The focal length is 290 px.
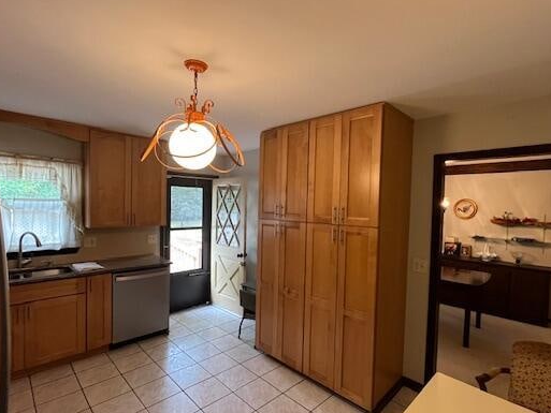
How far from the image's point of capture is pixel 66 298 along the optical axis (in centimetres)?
278

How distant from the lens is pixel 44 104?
8.28 ft

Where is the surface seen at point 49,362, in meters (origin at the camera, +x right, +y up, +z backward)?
(-2.11, -1.47, -2.70)

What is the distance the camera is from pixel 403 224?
2456mm

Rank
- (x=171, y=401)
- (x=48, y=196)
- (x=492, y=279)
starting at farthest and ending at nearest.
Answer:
1. (x=492, y=279)
2. (x=48, y=196)
3. (x=171, y=401)

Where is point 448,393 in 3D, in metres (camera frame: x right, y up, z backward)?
(0.80, -0.87, -1.28)

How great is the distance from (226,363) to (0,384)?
230 cm

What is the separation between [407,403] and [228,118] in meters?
2.95

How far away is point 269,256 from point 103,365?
1.93 m

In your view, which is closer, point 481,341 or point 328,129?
point 328,129

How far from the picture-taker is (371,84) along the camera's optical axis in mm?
1886

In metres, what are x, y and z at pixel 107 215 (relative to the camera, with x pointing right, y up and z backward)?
(-1.89, -0.10, -3.28)

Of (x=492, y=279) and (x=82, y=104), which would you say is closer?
(x=82, y=104)

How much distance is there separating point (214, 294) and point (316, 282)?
8.14ft

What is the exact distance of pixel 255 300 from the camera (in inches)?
133

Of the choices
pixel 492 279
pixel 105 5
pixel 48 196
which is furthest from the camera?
pixel 492 279

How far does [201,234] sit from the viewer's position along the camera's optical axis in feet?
14.9

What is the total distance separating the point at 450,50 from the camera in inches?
58.2

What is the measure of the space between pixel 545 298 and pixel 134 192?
5.71m

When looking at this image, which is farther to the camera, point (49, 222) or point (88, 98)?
point (49, 222)

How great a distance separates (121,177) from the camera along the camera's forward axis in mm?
3386

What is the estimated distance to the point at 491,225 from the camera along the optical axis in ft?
15.5

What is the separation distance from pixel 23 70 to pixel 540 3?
2.73 metres
